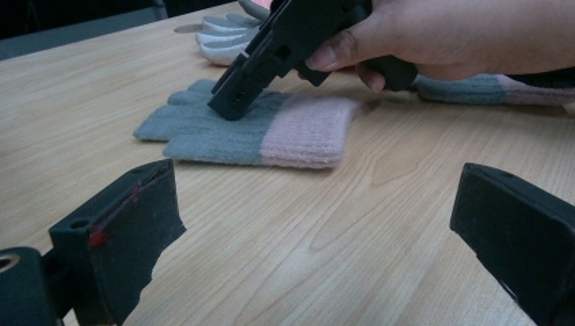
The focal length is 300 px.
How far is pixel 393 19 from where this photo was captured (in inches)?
7.25

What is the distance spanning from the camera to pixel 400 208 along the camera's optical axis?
0.537 ft

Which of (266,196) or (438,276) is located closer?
(438,276)

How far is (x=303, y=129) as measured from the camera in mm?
199

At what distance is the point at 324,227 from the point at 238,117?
11.0 cm

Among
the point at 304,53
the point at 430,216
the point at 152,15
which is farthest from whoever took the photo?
the point at 152,15

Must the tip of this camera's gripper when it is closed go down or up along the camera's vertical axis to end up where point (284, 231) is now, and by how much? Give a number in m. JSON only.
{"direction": "down", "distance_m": 0.028}

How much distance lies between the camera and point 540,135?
211 mm

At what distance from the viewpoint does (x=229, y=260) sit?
143 millimetres

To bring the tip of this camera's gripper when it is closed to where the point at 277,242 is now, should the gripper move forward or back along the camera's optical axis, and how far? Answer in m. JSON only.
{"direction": "forward", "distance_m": 0.036}

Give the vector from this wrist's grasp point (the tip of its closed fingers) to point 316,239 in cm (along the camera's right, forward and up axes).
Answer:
(0.5, 3.6, -3.1)

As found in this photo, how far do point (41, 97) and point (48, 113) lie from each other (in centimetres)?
4.4

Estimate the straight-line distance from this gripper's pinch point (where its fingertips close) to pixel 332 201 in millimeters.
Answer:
60

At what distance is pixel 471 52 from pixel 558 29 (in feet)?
0.146

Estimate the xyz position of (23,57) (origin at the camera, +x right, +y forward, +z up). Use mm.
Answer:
(-343, 380, 137)

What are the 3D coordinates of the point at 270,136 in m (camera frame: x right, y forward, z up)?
(-0.011, 0.197, 0.018)

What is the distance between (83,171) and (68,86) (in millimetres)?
168

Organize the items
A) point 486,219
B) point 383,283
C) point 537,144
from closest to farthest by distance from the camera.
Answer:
1. point 486,219
2. point 383,283
3. point 537,144

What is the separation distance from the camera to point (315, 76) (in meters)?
0.220

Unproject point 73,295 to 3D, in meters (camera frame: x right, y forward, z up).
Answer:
(-0.045, 0.062, -0.028)

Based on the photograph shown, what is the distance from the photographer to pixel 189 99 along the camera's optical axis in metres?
0.249

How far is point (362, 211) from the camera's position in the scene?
0.534 feet

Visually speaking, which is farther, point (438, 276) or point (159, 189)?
point (438, 276)

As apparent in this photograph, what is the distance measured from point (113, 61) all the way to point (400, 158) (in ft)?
1.157

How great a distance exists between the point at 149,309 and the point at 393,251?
0.114 metres

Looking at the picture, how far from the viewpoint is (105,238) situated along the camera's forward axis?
0.206 ft
